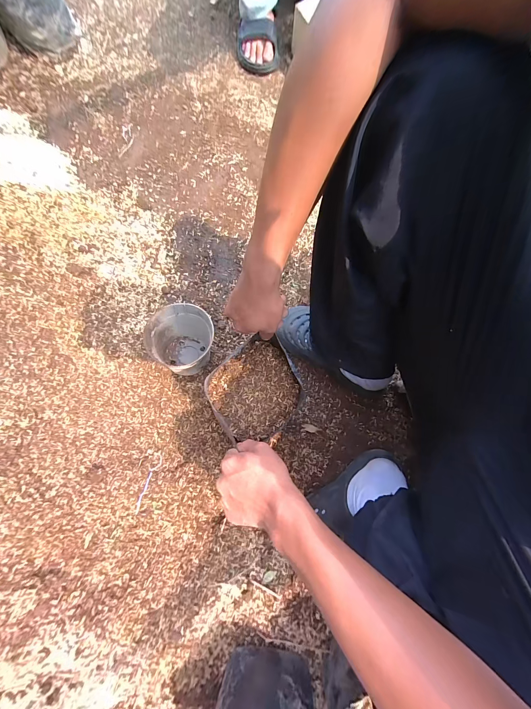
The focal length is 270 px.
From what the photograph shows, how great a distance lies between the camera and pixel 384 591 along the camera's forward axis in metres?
0.24

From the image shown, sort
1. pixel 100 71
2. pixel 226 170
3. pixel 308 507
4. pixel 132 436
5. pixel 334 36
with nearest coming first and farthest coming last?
1. pixel 334 36
2. pixel 308 507
3. pixel 132 436
4. pixel 226 170
5. pixel 100 71

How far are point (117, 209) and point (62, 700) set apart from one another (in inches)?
38.58

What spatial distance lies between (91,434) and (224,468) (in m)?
0.34

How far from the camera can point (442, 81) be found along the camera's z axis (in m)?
0.18

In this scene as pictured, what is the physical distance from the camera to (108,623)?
1.431 feet

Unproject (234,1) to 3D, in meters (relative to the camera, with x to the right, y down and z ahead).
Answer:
(-0.089, -1.011, 0.781)

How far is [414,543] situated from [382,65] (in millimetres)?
481

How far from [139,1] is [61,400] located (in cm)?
121.8

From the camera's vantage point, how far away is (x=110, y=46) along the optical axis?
0.81m

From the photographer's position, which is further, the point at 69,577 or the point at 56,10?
the point at 56,10

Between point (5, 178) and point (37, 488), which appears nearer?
point (37, 488)

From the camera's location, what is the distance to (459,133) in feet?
0.66

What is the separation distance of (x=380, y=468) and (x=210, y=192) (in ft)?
2.42

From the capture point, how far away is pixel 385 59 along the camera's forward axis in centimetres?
19.6

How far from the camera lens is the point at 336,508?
473 mm

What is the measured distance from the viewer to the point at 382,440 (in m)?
0.57

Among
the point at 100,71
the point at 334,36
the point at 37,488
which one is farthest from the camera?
the point at 100,71

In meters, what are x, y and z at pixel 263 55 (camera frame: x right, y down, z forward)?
(-0.006, -0.817, 0.744)

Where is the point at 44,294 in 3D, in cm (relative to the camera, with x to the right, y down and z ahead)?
(-45.5, -12.3, 56.0)

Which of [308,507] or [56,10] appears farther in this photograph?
[56,10]

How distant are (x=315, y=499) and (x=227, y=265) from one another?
1.779 feet

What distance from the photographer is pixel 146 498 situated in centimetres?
49.1
